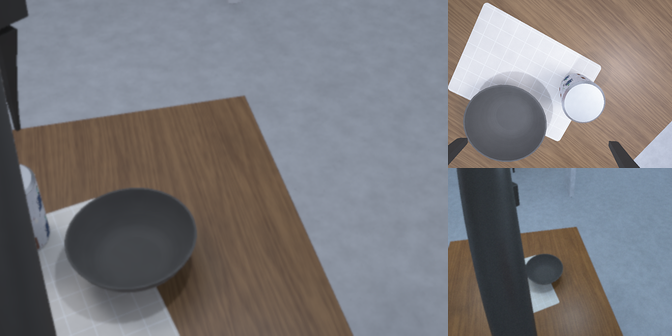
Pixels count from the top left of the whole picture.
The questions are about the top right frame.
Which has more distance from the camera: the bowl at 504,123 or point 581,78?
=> bowl at 504,123
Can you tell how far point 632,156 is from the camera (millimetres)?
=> 412
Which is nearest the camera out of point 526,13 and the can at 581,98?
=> can at 581,98
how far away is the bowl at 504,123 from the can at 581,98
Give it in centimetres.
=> 21.1
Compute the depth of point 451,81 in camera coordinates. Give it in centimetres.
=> 35.8
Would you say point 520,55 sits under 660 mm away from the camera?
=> Yes
